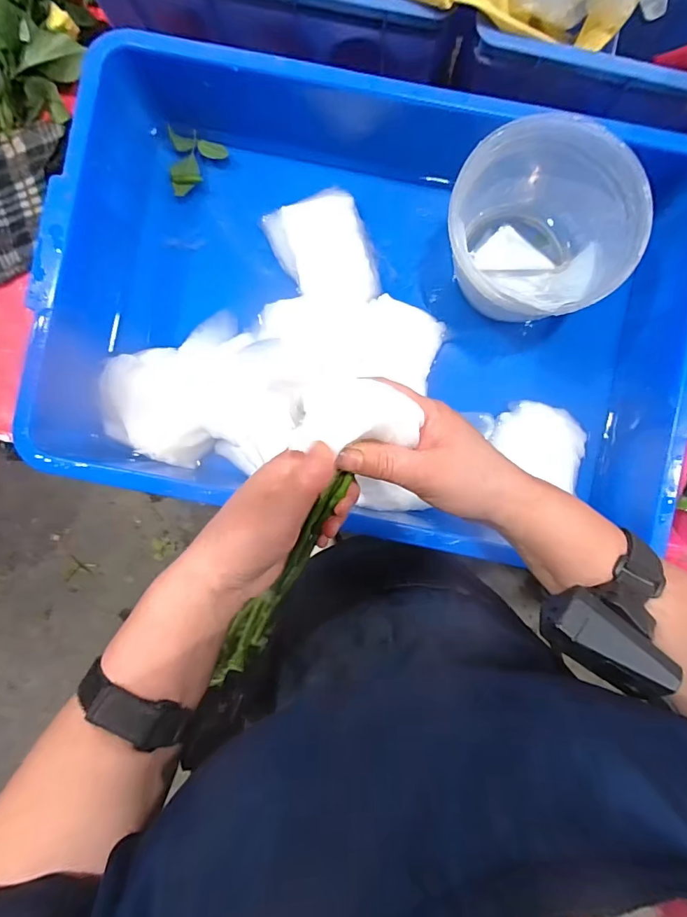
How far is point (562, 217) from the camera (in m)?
0.366
